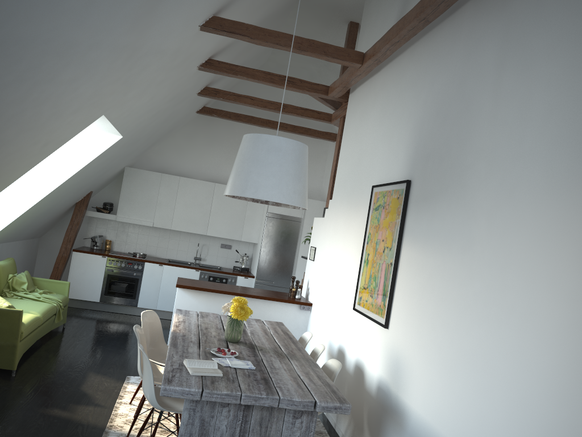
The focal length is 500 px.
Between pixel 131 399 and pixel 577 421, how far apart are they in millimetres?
3737

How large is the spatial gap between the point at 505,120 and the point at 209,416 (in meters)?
2.47

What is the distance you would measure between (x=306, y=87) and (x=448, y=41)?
2.66 meters

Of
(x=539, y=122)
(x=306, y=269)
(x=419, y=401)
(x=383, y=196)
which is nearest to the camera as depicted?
(x=539, y=122)

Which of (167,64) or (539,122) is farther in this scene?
(167,64)

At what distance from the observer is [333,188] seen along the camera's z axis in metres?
6.48

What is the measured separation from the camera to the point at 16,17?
2539 millimetres

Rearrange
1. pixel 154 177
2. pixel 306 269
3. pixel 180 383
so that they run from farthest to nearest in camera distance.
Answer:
pixel 154 177 → pixel 306 269 → pixel 180 383

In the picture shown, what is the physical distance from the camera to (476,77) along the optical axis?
3.27m

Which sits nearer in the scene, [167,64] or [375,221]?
[375,221]

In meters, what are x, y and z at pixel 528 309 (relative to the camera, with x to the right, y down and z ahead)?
(1.14, 0.43, 2.42)

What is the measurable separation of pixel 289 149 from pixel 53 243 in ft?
20.5

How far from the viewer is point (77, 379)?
16.0 feet

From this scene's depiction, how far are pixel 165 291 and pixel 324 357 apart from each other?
369 cm

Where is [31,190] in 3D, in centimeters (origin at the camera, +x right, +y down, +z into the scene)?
(-319, -35, 621)

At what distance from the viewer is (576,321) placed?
83.2 inches

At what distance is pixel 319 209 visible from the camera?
869 centimetres

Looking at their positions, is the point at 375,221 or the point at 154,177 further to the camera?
the point at 154,177

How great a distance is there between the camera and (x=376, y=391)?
3.96 metres

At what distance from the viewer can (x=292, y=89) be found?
20.5 feet

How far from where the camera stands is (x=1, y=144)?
384 cm

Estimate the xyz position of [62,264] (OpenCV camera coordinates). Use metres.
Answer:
(-3.64, 0.73, 8.02)

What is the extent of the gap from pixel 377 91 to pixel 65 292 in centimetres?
475
